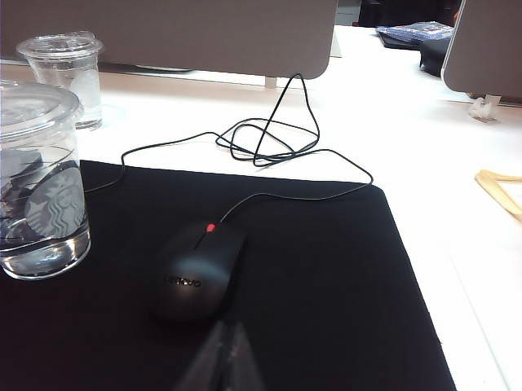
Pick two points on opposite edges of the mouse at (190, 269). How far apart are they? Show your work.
Real size ~ 5.6 cm
Opposite edges: (157, 257), (229, 283)
Size in the image = sqrt((229 - 157)**2 + (283 - 257)**2) = 77 px
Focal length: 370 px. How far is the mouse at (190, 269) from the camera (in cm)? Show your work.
Depth = focal length * real size / size in the image = 370 * 5.6 / 77 = 26.9 cm
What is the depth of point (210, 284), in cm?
24.9
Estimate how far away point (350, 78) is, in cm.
77.4
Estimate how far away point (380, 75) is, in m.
0.804
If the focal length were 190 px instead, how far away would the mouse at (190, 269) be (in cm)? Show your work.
Depth = focal length * real size / size in the image = 190 * 5.6 / 77 = 13.8 cm
